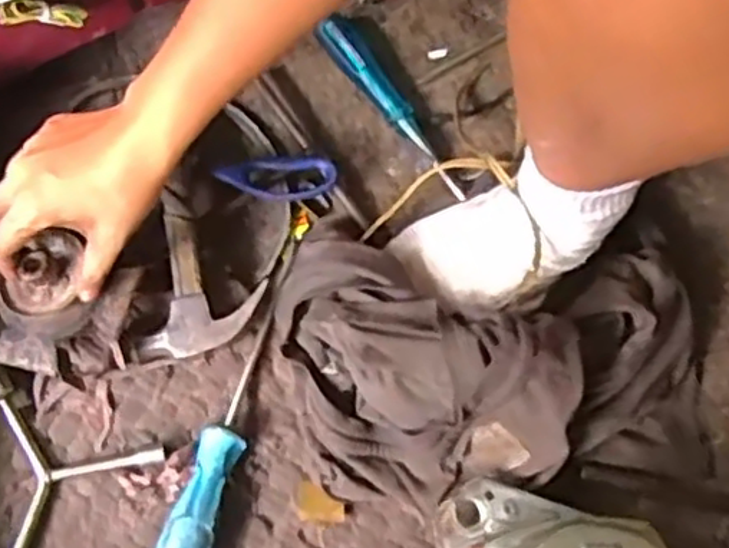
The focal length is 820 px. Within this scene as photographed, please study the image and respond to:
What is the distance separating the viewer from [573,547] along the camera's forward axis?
46.8cm

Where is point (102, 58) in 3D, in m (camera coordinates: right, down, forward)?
(-0.204, -0.168, 0.606)

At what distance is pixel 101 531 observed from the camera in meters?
0.525

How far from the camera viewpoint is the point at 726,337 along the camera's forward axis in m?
0.637

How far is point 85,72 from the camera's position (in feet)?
1.985

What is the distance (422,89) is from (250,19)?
0.267 metres

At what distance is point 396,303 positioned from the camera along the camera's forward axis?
1.762ft

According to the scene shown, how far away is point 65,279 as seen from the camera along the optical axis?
0.515 metres

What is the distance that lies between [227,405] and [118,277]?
0.374 ft

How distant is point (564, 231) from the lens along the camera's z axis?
0.535m

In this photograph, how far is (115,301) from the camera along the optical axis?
0.521 metres

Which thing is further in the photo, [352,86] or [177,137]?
[352,86]

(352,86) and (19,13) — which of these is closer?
(19,13)

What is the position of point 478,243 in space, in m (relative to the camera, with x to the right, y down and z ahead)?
(0.076, -0.023, 0.583)

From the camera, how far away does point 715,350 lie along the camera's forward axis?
2.079ft

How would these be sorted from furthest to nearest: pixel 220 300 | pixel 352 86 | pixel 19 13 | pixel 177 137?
pixel 352 86
pixel 220 300
pixel 19 13
pixel 177 137

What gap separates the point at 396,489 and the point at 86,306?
0.757 ft

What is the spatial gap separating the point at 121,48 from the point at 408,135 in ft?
0.787

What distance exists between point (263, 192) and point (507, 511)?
0.862 feet

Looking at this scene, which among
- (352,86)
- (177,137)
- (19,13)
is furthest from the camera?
(352,86)

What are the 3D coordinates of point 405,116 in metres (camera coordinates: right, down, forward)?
(0.030, -0.122, 0.635)

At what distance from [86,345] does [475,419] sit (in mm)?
259

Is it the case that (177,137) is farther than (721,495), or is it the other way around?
(721,495)
